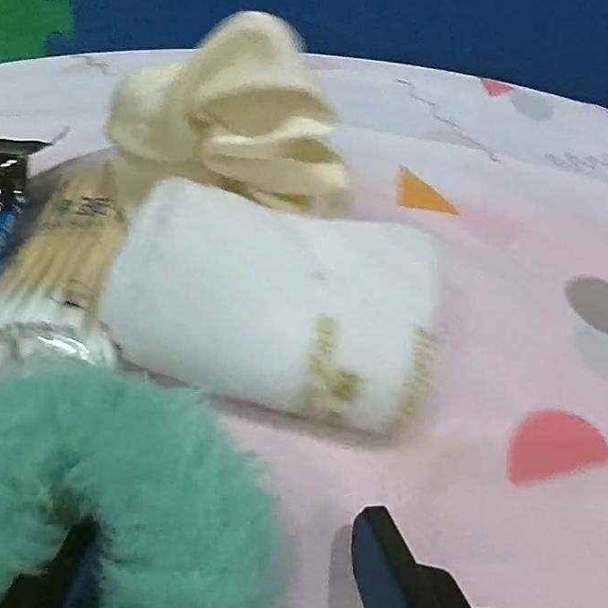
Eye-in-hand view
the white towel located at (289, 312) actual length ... 8.1 centimetres
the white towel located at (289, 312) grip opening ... 5.0 centimetres
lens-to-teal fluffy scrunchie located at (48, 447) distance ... 10.7 centimetres
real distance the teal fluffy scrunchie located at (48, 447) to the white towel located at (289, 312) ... 6.2 centimetres
